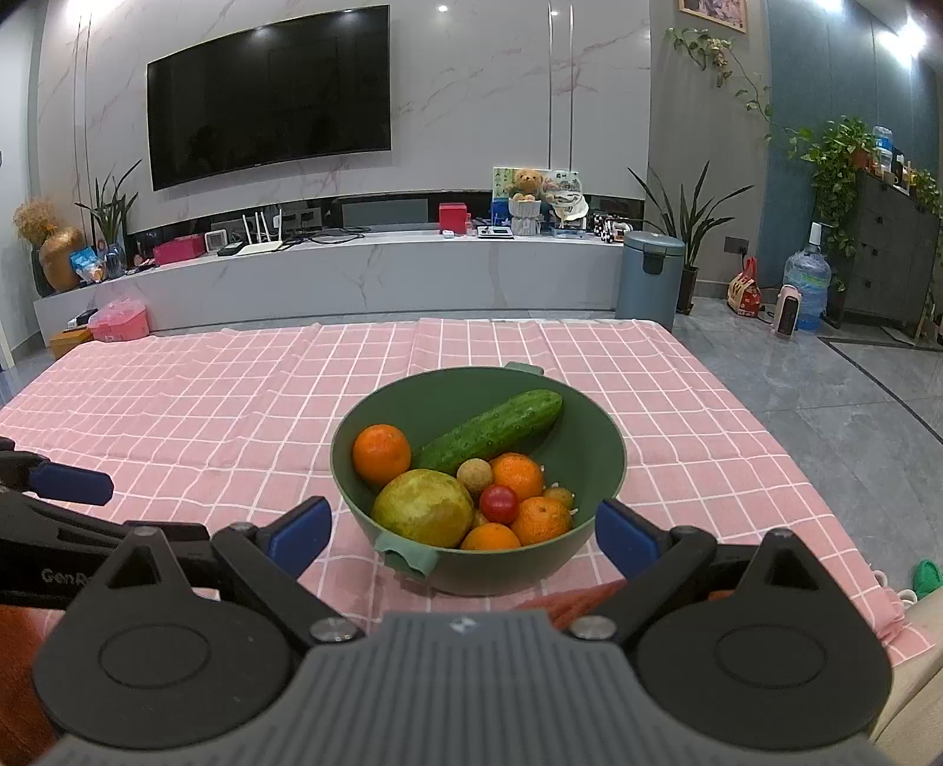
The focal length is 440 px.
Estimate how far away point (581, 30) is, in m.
1.430
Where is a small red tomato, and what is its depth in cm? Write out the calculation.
Position in the image: (498, 504)
Opposite edges: (479, 500), (518, 508)
Apparent size = sqrt((518 - 479)^2 + (508 - 500)^2) = 40 px
True size: about 2.7 cm
Depth = focal length * true size / apparent size = 440 * 2.7 / 40 = 29.7 cm
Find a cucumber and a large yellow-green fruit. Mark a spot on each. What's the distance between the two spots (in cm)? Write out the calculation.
Cucumber: pixel (490, 432), depth: about 33.1 cm
Large yellow-green fruit: pixel (423, 507), depth: about 26.8 cm
Offset across the image: about 6.1 cm
Depth offset = 33.1 - 26.8 = 6.3 cm
Straight-line distance = sqrt(offset across the image^2 + depth offset^2) = sqrt(6.1^2 + 6.3^2) = 8.8 cm
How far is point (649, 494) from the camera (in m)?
0.350
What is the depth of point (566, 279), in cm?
180.5
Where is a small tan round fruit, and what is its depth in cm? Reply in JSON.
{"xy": [475, 476], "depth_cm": 30.8}
